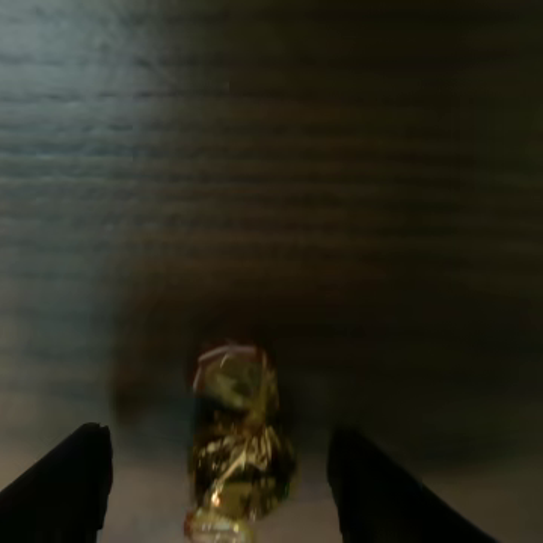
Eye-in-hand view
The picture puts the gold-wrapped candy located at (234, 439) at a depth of 9.1 centimeters.
